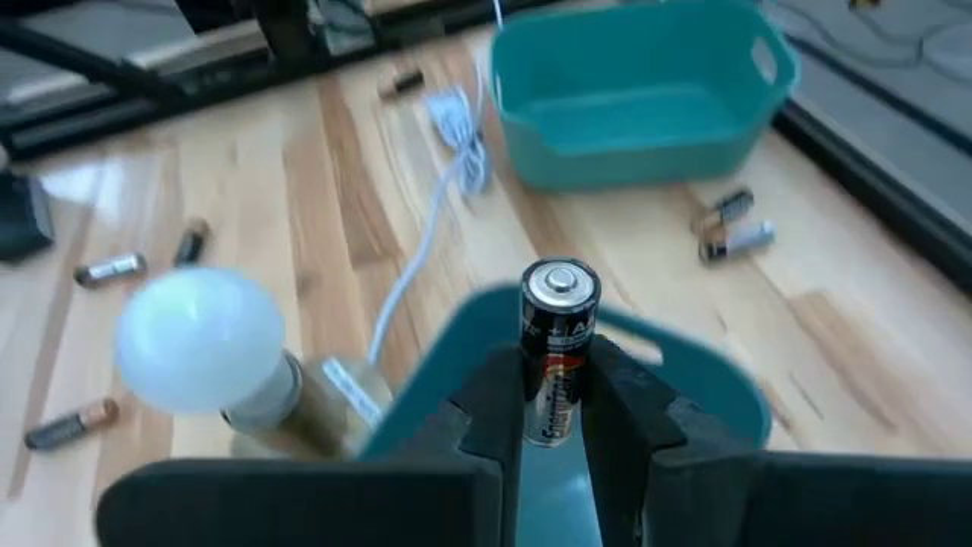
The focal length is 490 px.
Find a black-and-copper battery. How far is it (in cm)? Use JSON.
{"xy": [129, 265], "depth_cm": 39.0}
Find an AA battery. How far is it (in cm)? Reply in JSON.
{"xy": [96, 417], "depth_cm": 31.3}
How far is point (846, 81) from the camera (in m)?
1.755
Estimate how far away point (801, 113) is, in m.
0.388
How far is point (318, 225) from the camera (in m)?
0.403
